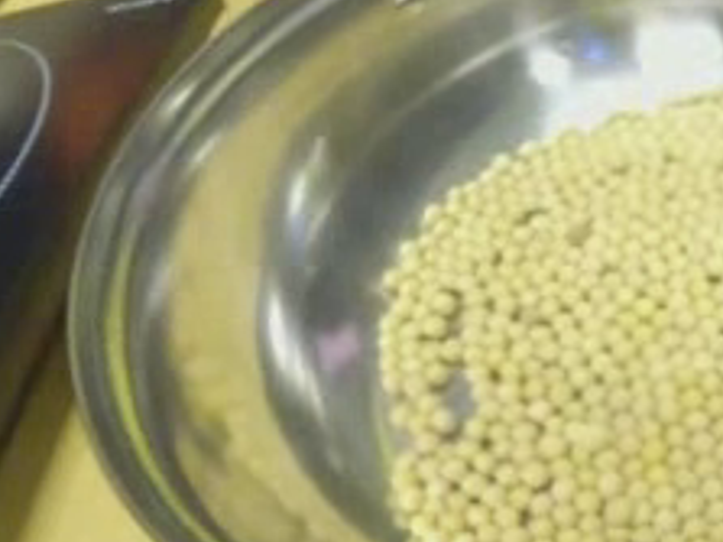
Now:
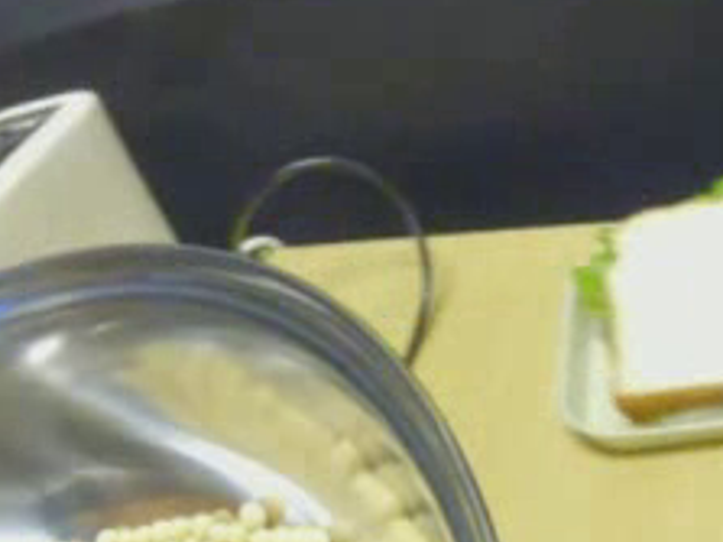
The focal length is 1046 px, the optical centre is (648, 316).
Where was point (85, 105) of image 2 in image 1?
out of view
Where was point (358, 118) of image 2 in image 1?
out of view
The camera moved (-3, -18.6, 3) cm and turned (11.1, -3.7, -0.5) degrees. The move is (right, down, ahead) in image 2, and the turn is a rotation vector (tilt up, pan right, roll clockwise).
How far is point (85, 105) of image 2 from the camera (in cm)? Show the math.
In image 1: out of view, so can't triangulate
Estimated depth ≈ 56.4 cm
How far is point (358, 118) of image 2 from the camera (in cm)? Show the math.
In image 1: out of view, so can't triangulate
Estimated depth ≈ 70.2 cm
